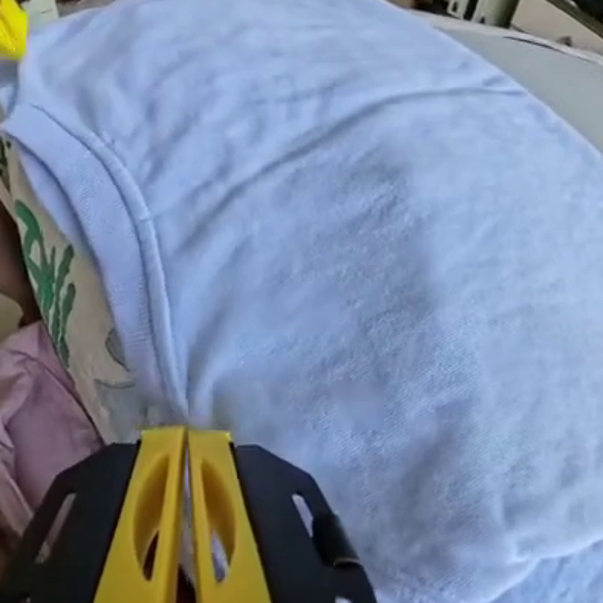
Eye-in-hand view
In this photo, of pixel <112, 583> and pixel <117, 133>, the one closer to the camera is pixel <112, 583>.
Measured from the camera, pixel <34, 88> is 20.0 cm away.
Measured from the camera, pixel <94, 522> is 6.9 cm away.
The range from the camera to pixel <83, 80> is 20.0 cm.
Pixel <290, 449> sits 13.3 cm from the camera.
